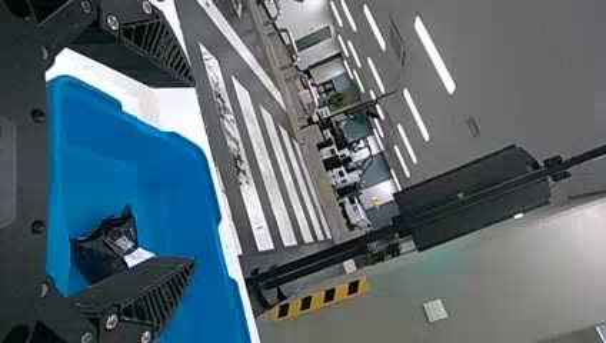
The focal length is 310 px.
**Question:** Depth of pixel (245, 63) from the viewer in meters? A rough figure will do. Just the number.
**Answer:** 5.0

**Question:** i need the depth for pixel (343, 90)
(in meters) A rough figure will do. Just the number.
**Answer:** 8.9

**Question:** Report the depth value at pixel (133, 200). (in meters) A rough figure will do. Just the number.
**Answer:** 0.4

**Question:** How far from the camera would you say pixel (246, 95) is in meters? A rough figure will do. Just the number.
**Answer:** 4.4

**Question:** Which object has the greater depth, pixel (166, 127) or pixel (446, 207)?
**Answer:** pixel (446, 207)

**Question:** Kindly provide the distance between pixel (245, 63) and pixel (530, 60). (in meters) A rough figure will do. Just the number.
**Answer:** 3.8

